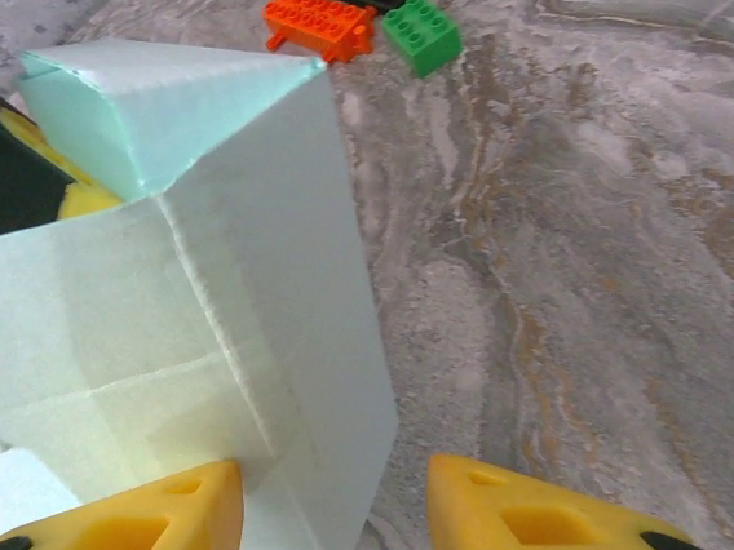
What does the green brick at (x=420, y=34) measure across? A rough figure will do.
The width across the green brick at (x=420, y=34) works out to 0.03 m.

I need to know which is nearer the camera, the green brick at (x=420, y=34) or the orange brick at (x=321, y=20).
Between the green brick at (x=420, y=34) and the orange brick at (x=321, y=20), the one closer to the camera is the green brick.

